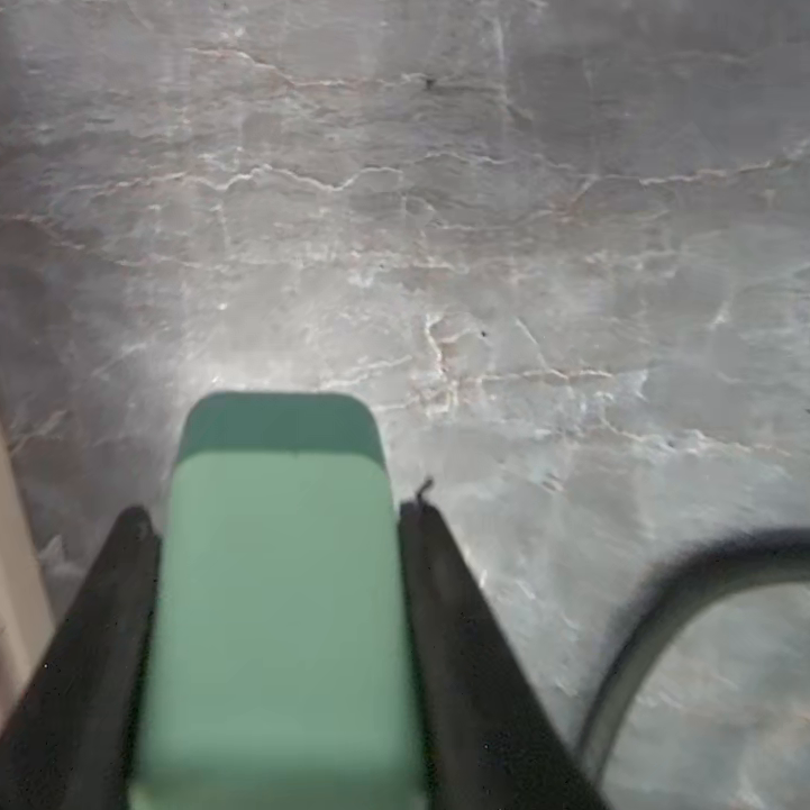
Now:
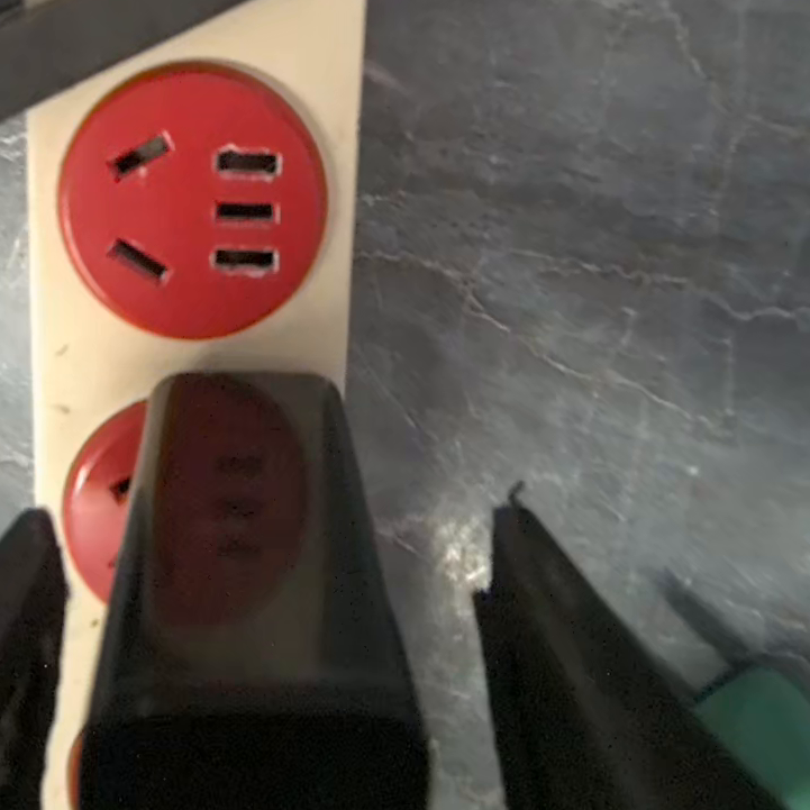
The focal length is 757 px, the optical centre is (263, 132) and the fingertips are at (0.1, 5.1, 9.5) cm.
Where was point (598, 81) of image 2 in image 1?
[93, 52]
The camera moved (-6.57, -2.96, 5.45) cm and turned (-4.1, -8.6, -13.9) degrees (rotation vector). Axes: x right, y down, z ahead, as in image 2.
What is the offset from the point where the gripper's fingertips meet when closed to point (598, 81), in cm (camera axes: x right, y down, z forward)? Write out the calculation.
Match in image 1: (93, 52)
Lens distortion: small
With the camera's turn undone = (93, 52) rotated by (4.1, 8.6, 13.9) degrees = (237, -25)
Disparity in x = 237 - 598 = -361 px
Pixels from centre = 237 - 263 = -26 px
Depth = (focal length * move right - pixels from centre * move ahead) / disparity = (757 * (-6.57) - (-26) * 5.45) / (-361) = (-4973.49 - (-141.7)) / (-361) = -4831.79 / (-361) = 13.4 cm
Right of the camera = (x - centre x) * depth / focal length = (598 - 263) * 13.4 / 757 = 5.9 cm
Down from the camera = (y - centre y) * depth / focal length = (81 - 132) * 13.4 / 757 = -0.9 cm
Offset = (right, down, depth) - fingertips = (5.9, -0.9, 13.4) - (0.1, 5.1, 9.5) = (5.8, -6.0, 3.9) cm
If I closed now, would that point be between the fingertips? no
